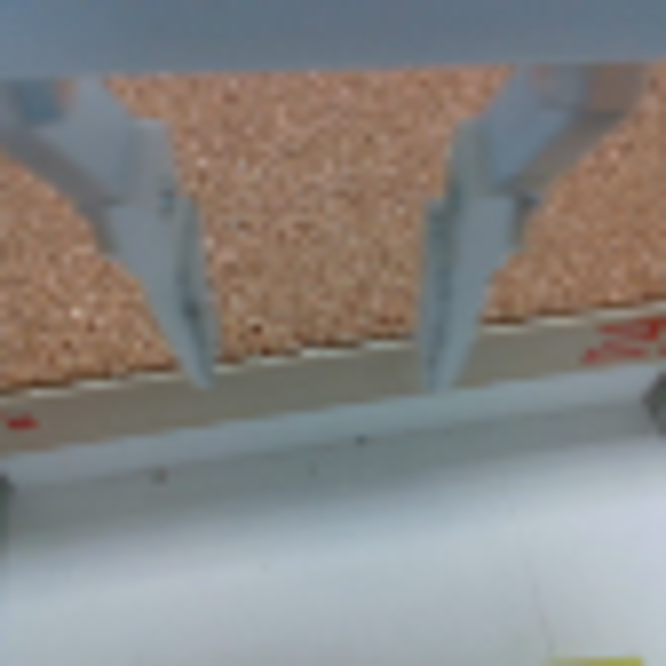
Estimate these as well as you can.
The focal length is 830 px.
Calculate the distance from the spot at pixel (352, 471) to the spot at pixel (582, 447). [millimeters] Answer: 102 millimetres
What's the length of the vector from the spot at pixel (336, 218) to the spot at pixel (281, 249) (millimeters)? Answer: 24 millimetres
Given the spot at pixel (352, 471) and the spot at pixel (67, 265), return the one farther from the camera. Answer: The spot at pixel (352, 471)
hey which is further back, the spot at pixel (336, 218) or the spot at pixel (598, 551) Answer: The spot at pixel (598, 551)
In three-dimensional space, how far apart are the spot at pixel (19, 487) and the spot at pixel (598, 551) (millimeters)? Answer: 240 millimetres
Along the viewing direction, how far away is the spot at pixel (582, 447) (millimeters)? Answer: 369 millimetres
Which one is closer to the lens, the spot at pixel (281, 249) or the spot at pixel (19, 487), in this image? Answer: The spot at pixel (281, 249)
